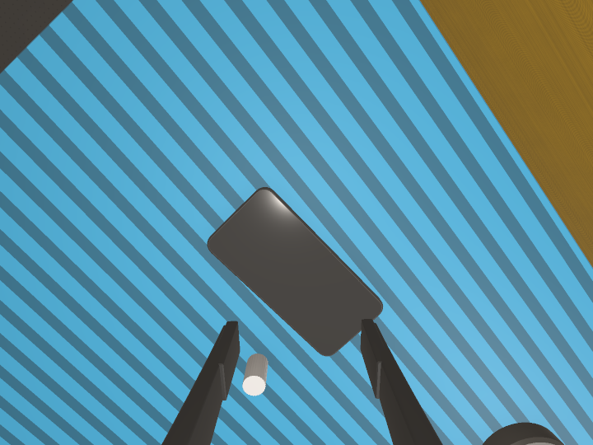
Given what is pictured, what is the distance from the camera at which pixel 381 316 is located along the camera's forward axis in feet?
0.927

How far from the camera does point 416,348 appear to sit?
290 millimetres

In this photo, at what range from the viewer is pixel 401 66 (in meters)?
0.241

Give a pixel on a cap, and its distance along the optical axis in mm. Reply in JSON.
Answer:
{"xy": [255, 375], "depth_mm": 257}

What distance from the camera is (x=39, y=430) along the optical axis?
296 millimetres

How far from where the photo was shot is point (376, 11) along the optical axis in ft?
0.766

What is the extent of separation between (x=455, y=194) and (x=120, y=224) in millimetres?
292

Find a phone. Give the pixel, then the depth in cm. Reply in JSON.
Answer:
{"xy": [294, 272], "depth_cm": 26.3}

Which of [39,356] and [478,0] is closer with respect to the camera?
[39,356]

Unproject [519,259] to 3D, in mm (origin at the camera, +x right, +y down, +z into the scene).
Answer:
(205, 34, 275)

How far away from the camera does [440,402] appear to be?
30.2cm

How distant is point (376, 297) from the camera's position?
0.888 feet

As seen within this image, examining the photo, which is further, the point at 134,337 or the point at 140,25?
the point at 134,337

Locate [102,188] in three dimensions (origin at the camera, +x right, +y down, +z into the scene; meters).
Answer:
(-0.164, -0.029, 0.253)

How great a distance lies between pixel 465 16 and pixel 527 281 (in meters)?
0.569

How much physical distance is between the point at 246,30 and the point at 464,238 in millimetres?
254

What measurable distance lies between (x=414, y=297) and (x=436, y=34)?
223 mm

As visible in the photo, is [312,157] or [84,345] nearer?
[312,157]

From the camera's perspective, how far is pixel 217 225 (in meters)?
0.262
